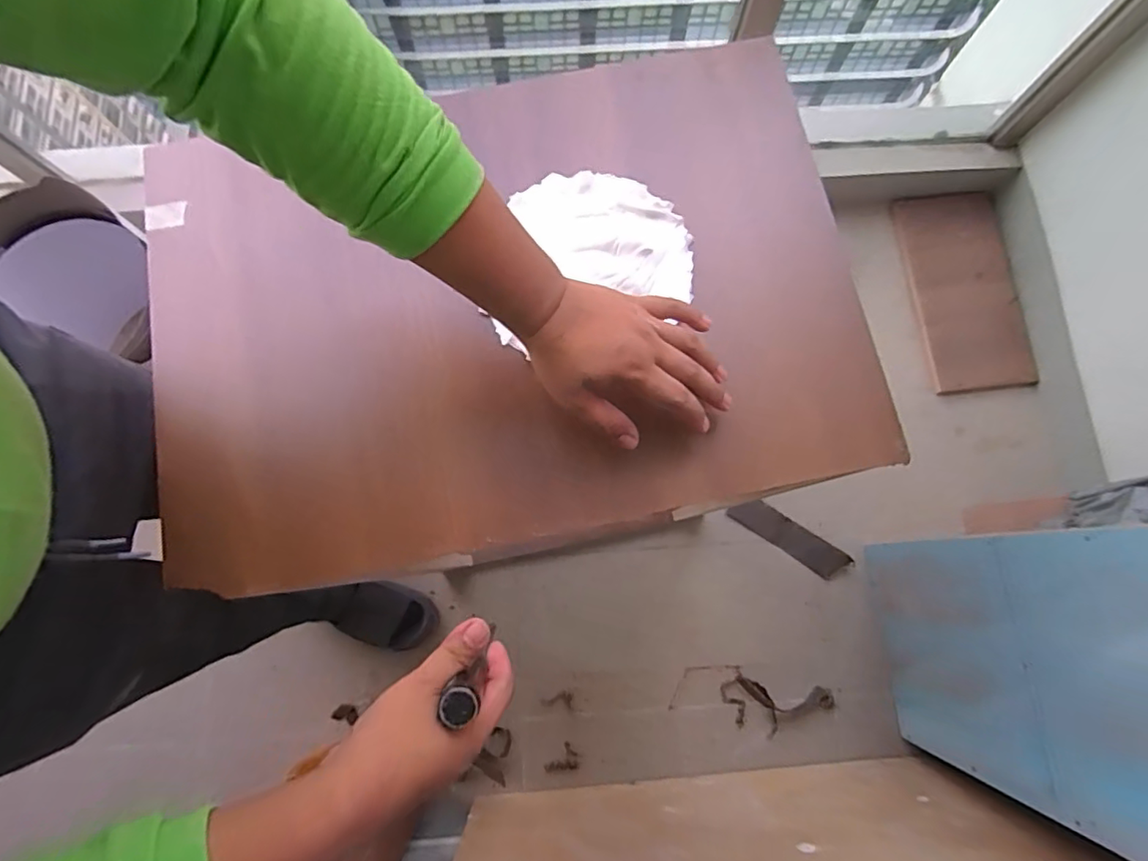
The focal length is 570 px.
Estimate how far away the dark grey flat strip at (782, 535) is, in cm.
112.8
